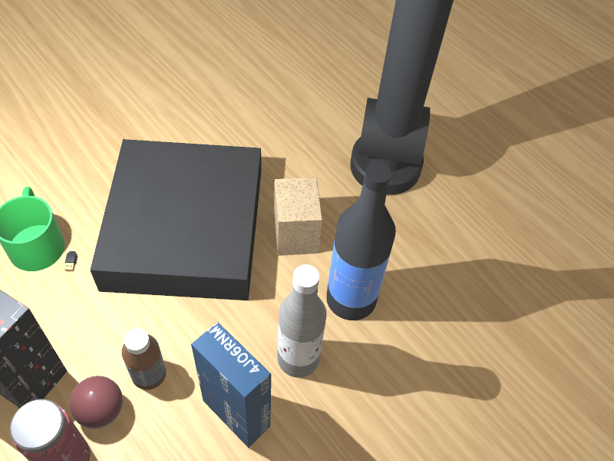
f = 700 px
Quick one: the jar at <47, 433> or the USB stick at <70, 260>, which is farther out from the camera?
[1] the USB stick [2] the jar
[1]

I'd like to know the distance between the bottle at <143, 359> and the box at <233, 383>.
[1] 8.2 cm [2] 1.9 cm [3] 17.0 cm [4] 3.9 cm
[3]

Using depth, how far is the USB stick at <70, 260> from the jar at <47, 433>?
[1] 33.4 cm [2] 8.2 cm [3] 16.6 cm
[1]

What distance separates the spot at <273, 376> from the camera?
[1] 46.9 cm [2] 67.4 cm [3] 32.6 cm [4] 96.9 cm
[4]

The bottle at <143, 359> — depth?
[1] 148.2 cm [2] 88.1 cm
[2]

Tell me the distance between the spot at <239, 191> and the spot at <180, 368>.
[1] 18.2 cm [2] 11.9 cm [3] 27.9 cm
[3]

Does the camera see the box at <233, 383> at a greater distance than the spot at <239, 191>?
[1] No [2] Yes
[1]

